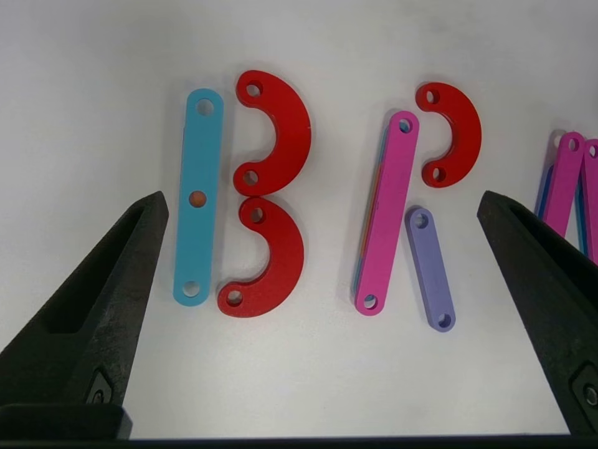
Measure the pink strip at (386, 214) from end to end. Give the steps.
Actual span ≈ 13.1 cm
Opposite edges: (368, 315), (406, 111)
Span in pixels = √((406 - 368)² + (315 - 111)²) = 208 px
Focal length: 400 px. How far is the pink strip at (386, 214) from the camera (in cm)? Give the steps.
Distance = focal length · actual span / span in pixels = 400 · 13.1 / 208 = 25.2 cm
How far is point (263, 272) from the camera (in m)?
0.242
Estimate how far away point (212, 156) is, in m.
0.222
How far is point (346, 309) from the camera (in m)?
0.262
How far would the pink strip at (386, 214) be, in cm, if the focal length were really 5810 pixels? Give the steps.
Distance = focal length · actual span / span in pixels = 5810 · 13.1 / 208 = 365.9 cm
